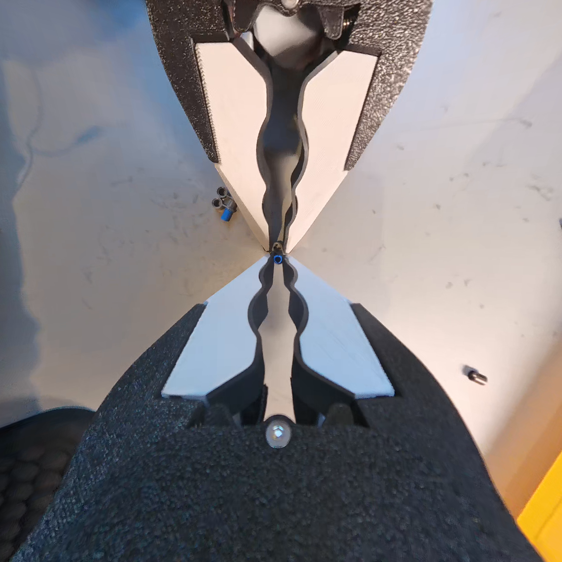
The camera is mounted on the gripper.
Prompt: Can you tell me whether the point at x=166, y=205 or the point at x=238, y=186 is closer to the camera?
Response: the point at x=238, y=186

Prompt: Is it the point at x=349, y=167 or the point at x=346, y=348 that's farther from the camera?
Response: the point at x=349, y=167

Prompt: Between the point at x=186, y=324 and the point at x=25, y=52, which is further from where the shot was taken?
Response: the point at x=25, y=52

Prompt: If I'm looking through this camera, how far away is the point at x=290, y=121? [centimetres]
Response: roughly 15.9 cm

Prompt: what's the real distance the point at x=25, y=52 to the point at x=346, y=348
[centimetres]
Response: roughly 27.6 cm

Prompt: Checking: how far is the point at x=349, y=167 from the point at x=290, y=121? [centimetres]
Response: roughly 7.6 cm

